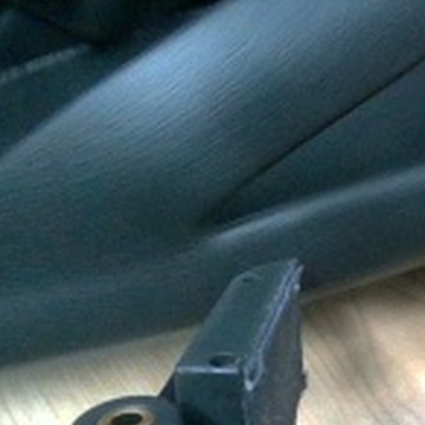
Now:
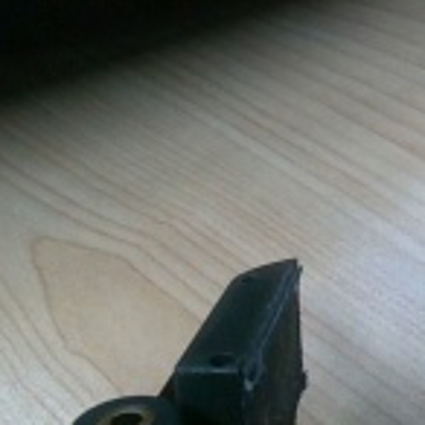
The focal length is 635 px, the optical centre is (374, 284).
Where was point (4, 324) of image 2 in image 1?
[330, 358]
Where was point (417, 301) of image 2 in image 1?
out of view
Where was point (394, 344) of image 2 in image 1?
out of view
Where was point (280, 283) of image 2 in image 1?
on the gripper
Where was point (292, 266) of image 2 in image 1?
on the gripper
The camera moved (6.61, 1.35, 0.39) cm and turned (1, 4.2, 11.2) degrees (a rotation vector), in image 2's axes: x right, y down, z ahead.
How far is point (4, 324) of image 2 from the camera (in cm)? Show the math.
Same point in image 1: (330, 358)
Lens distortion: small
With the camera's turn undone = (330, 358) rotated by (-1, -4.2, -11.2) degrees = (300, 382)
Parallax in x = 300 - 4 = 296 px
Pixels from centre = 300 - 374 = -74 px
Depth = (focal length · move right - pixels from centre · move ahead) / parallax = (635 · 6.61 - (-74) · 0.39) / 296 = (4197.35 - (-28.86)) / 296 = 4226.21 / 296 = 14.3 cm
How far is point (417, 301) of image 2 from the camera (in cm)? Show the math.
Same point in image 1: out of view, so can't triangulate
Depth ≈ 13.7 cm
